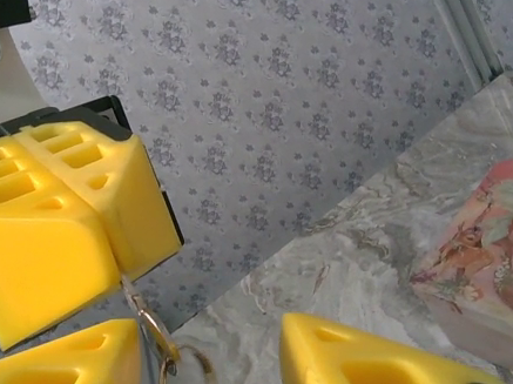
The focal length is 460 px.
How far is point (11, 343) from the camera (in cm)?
9.5
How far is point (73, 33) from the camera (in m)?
0.633
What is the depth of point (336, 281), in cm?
59.1
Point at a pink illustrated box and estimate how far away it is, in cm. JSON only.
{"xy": [497, 283], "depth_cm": 36.2}
